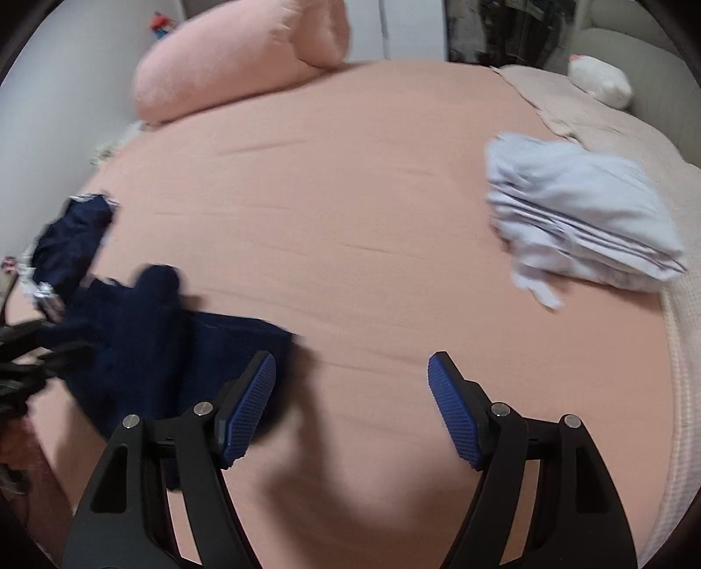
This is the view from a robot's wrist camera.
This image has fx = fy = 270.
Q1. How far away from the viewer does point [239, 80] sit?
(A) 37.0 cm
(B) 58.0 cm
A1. B

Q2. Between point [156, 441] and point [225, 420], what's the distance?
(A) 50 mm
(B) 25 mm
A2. B

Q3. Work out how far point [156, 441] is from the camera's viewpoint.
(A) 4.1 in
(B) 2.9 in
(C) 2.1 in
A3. C

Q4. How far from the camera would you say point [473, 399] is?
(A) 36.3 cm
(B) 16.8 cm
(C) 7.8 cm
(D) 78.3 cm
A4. C

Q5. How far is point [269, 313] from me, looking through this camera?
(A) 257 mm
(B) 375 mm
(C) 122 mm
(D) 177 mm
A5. D

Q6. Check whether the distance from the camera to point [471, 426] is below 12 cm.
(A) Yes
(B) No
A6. A

